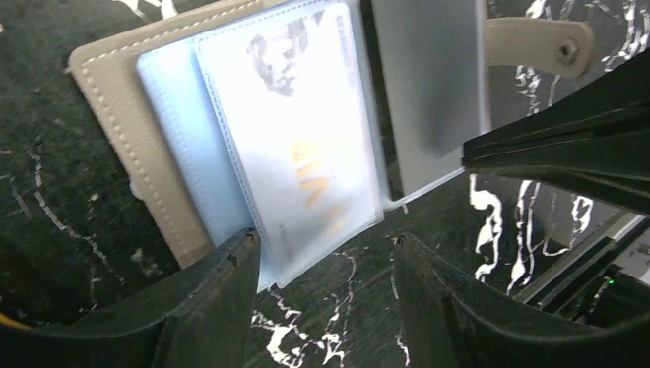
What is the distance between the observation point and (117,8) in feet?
0.391

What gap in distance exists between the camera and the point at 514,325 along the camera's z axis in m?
0.068

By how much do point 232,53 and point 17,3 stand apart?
0.176 feet

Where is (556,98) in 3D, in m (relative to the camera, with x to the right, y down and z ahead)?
(0.138, -0.051, 0.250)

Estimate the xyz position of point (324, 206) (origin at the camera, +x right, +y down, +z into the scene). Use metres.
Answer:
(0.000, 0.008, 0.159)

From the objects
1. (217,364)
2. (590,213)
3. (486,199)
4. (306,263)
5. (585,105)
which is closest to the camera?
(217,364)

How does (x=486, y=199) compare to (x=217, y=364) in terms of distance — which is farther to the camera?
(x=486, y=199)

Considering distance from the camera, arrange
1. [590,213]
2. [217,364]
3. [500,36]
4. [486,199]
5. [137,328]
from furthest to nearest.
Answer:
[590,213] → [486,199] → [500,36] → [217,364] → [137,328]

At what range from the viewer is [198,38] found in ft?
0.385

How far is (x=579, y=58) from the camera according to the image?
16.3cm

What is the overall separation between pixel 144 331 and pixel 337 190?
0.342 ft

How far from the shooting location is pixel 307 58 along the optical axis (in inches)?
5.43

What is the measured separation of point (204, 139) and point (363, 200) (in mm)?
70

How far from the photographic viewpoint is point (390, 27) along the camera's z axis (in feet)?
0.503

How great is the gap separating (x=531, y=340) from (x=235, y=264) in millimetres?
81

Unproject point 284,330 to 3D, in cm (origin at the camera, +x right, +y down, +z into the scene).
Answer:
(-1.9, 6.7, 19.5)

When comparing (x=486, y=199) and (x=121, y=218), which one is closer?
(x=121, y=218)

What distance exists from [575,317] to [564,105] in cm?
30.7

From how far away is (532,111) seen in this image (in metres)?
0.240

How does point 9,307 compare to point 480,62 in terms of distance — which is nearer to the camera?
point 9,307

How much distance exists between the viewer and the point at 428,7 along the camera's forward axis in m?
0.159

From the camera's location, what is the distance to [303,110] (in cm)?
14.2

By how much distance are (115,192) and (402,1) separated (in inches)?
4.61
